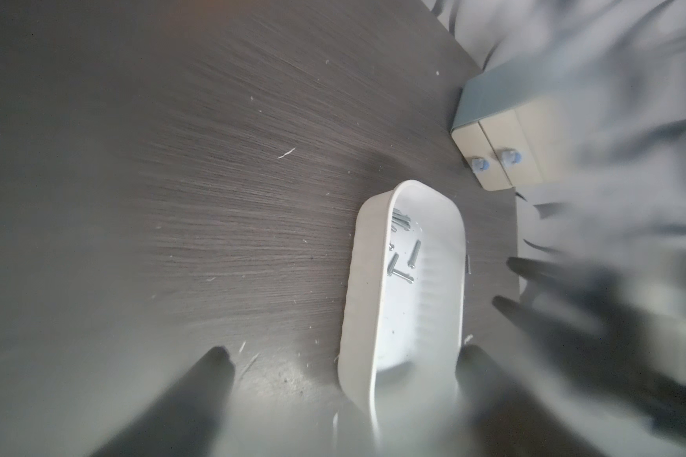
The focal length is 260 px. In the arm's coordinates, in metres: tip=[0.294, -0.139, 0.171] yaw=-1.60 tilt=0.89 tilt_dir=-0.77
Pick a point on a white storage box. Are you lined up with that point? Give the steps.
White storage box: pixel (402, 319)
Where the gripper would land, going straight down: (212, 307)
Gap right in the picture ≈ 0.242 m
Gap up in the picture ≈ -0.039 m
Picture right, in the arm's axes = (cos(yaw), sin(yaw)) = (cos(-1.60), sin(-1.60)) = (-0.029, -1.000)
Picture up, in the arm's axes = (-sin(yaw), cos(yaw)) = (1.000, -0.029)
Move = gap right × picture right + gap up × picture up = 0.242 × (-0.029, -1.000) + (-0.039) × (1.000, -0.029) = (-0.046, -0.241) m
Goal = tip + move = (0.294, -0.139) + (-0.046, -0.241) = (0.248, -0.380) m
Distance to move = √((-0.046)² + (-0.241)²) = 0.245 m
Lined up (within 0.02 m)? 0.245 ≥ 0.02, so no
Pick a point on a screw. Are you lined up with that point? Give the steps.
Screw: pixel (415, 250)
Where the gripper would land, going straight down: (212, 307)
Gap right in the picture ≈ 0.268 m
Gap up in the picture ≈ 0.048 m
Picture right, in the arm's axes = (cos(yaw), sin(yaw)) = (cos(-1.60), sin(-1.60)) = (-0.029, -1.000)
Picture up, in the arm's axes = (-sin(yaw), cos(yaw)) = (1.000, -0.029)
Move = gap right × picture right + gap up × picture up = 0.268 × (-0.029, -1.000) + 0.048 × (1.000, -0.029) = (0.040, -0.269) m
Goal = tip + move = (0.294, -0.139) + (0.040, -0.269) = (0.334, -0.408) m
Distance to move = √(0.040² + (-0.269)²) = 0.272 m
Lined up (within 0.02 m)? 0.272 ≥ 0.02, so no
